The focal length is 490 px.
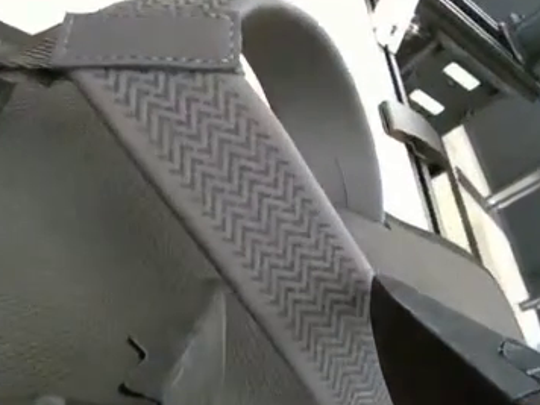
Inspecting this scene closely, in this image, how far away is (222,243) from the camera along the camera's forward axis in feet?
0.349

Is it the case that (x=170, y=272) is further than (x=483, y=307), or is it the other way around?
(x=483, y=307)

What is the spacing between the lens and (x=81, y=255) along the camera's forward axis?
13.4cm

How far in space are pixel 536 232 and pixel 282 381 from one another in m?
2.502

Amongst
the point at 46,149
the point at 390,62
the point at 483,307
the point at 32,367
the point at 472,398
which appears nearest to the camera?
the point at 472,398

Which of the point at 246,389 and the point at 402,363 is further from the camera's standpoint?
the point at 246,389

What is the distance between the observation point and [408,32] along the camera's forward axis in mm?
480

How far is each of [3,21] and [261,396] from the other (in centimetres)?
13.6

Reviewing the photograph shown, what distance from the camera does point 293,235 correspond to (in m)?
0.109

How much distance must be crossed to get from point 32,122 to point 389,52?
284mm

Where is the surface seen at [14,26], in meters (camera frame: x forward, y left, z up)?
(0.156, 0.084, 0.057)

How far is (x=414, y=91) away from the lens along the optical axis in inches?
20.70

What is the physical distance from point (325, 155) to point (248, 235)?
0.080 metres

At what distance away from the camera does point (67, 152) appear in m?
0.144

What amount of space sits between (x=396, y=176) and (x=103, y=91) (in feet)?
0.659

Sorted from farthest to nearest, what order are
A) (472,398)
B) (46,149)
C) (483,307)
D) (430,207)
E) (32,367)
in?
1. (430,207)
2. (483,307)
3. (46,149)
4. (32,367)
5. (472,398)

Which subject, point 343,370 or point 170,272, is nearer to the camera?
point 343,370

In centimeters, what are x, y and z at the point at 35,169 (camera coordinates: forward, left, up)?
(13.6, 6.7, 0.9)

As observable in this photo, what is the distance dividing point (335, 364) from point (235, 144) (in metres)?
0.058

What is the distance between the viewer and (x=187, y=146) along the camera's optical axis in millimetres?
101

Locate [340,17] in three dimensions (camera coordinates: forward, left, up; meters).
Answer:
(0.333, -0.047, 0.125)

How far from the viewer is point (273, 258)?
109 mm

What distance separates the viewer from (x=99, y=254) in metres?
0.137
